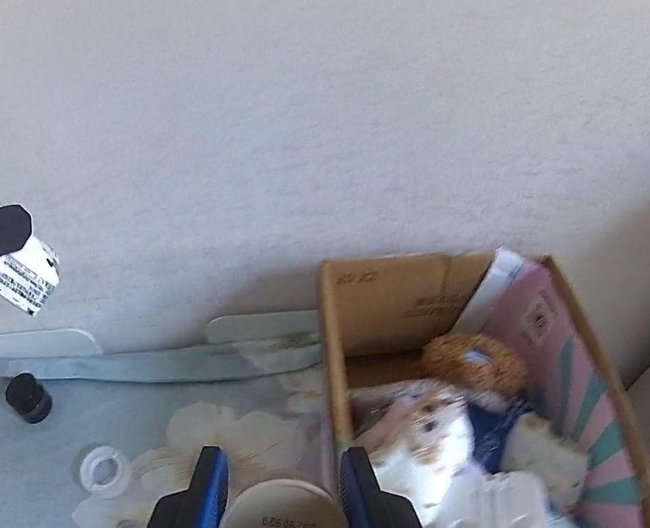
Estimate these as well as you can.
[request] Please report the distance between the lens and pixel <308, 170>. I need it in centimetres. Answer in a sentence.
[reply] The distance from the camera to pixel <308, 170> is 23.9 cm.
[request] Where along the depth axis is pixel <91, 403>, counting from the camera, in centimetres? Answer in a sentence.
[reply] The depth at pixel <91, 403> is 28.6 cm.
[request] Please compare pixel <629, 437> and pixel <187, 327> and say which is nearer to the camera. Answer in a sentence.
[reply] Comparing pixel <629, 437> and pixel <187, 327>, the smaller distance from the camera belongs to pixel <629, 437>.
